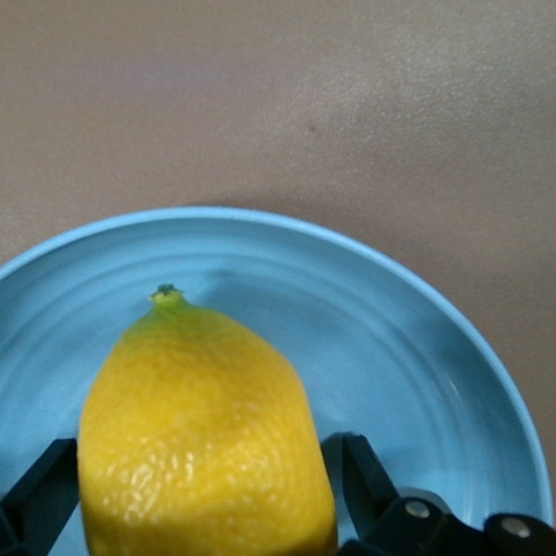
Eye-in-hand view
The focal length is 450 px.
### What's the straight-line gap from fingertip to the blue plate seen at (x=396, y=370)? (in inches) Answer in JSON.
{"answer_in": 2.9}

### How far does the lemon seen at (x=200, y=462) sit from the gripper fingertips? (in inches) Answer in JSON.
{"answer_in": 3.0}

